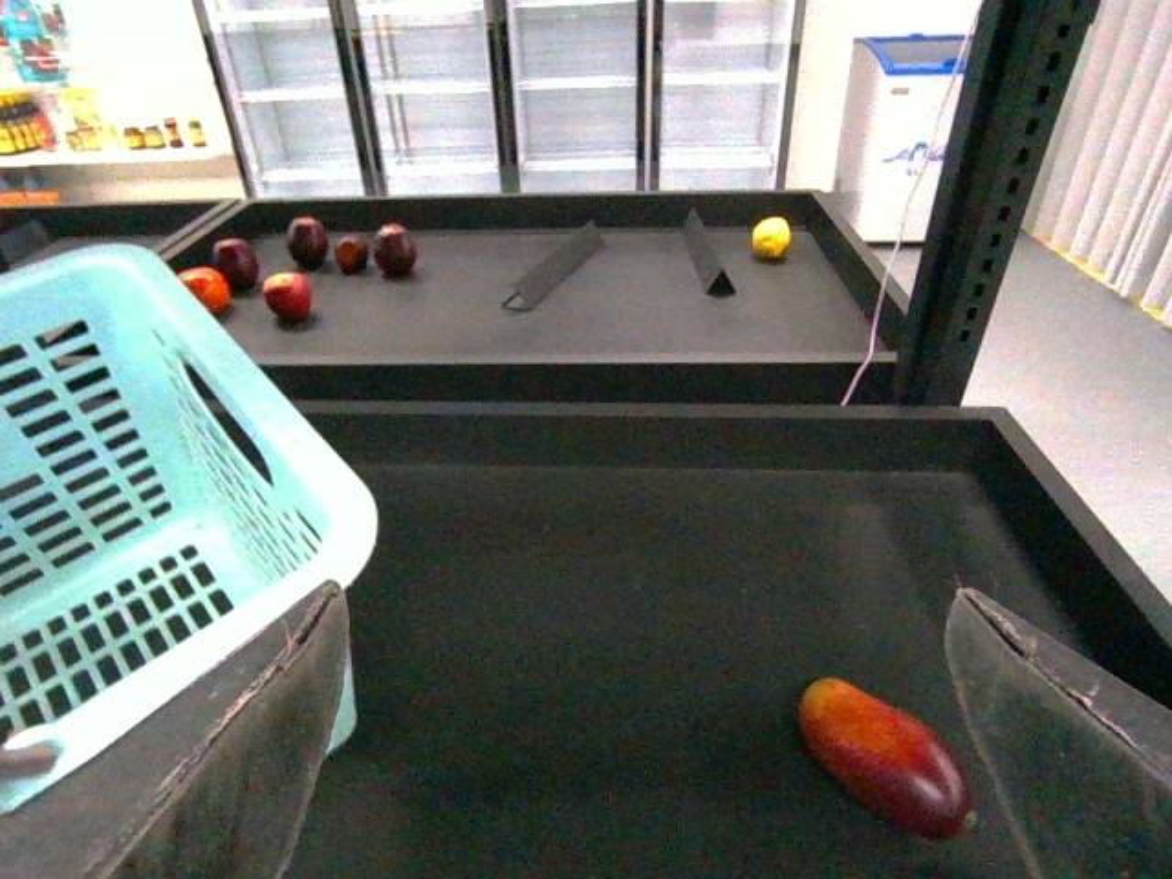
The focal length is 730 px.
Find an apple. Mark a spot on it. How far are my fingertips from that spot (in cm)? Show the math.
Where the fingertips would meet: pixel (643, 612), depth ≈ 10.0 cm
Apple: pixel (284, 293), depth ≈ 115.9 cm
Forward = object depth − fingertip depth = 115.9 − 10.0 = 105.9 cm
Right of the fingertips ≈ -48.9 cm
Down from the fingertips ≈ -26.9 cm
Distance = √(forward² + right² + down²) = √(105.9² + (-48.9)² + (-26.9)²) = 119.7 cm
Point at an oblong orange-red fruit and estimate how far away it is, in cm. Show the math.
Location: (883, 753)
Edges: (860, 800), (909, 716)
Size in the image = √((909 − 860)² + (800 − 716)²) = 97 px
Physical size ≈ 6.4 cm
Depth = focal length × physical size ÷ size in the image = 730 × 6.4 ÷ 97 = 48.2 cm
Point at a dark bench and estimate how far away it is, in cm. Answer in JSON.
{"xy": [694, 524], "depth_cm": 74.3}
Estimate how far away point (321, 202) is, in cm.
153.8
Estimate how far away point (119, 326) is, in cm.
44.1
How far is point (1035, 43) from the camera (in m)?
0.592
